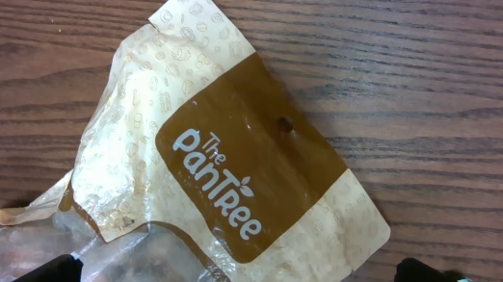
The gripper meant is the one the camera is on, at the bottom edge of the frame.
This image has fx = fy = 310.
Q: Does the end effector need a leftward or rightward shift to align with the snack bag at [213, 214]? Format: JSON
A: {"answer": "left"}
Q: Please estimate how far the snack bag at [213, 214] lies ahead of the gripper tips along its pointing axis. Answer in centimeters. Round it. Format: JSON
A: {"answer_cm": 4}
